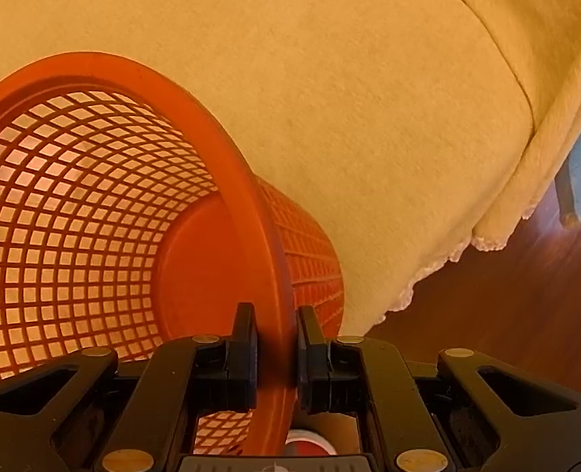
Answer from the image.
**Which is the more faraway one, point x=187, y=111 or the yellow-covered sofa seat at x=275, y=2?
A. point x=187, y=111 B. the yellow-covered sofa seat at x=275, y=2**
B. the yellow-covered sofa seat at x=275, y=2

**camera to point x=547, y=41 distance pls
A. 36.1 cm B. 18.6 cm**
A. 36.1 cm

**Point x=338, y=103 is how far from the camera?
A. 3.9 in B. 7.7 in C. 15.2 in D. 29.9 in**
C. 15.2 in

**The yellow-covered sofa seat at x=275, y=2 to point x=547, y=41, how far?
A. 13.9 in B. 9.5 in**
B. 9.5 in

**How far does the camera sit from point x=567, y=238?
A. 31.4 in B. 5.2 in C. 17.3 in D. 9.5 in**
A. 31.4 in

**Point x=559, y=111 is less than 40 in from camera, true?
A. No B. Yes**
B. Yes

